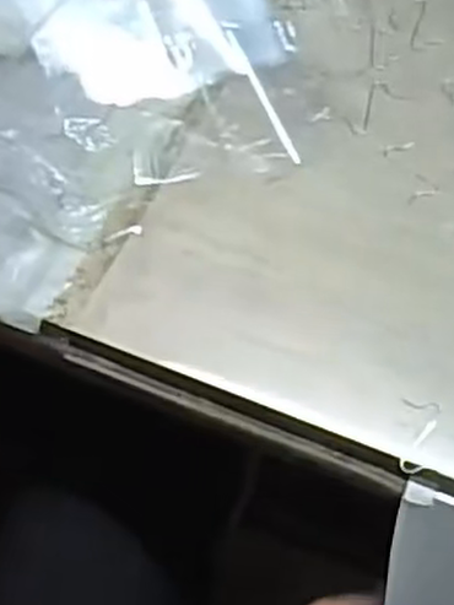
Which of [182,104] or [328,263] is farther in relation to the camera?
[182,104]

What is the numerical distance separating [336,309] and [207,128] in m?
0.12

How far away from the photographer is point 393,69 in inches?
18.93

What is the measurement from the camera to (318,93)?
474 mm

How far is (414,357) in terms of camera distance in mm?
391

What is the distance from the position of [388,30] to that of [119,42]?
143 mm

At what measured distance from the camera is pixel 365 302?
41.0 cm

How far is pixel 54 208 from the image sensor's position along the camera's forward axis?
44.6cm

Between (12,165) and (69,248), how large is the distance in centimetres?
5.3

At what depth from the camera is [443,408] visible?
1.230ft

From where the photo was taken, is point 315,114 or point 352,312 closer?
point 352,312

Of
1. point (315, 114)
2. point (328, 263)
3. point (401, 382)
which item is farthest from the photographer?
point (315, 114)

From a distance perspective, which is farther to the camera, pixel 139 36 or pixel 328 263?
pixel 139 36

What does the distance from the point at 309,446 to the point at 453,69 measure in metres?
0.22

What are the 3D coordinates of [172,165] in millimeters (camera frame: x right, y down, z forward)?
(-26, -67, 460)

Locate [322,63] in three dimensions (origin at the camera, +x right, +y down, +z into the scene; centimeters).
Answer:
(5.1, -12.4, 48.3)

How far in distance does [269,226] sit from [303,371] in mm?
81

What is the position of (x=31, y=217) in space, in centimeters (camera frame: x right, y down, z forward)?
(-9.3, -3.9, 44.4)

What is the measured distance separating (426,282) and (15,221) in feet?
0.65

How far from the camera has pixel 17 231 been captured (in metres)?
0.44

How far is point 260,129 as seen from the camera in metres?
0.46

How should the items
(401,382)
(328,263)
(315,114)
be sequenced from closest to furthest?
(401,382) < (328,263) < (315,114)

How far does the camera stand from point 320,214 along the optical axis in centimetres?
43.8
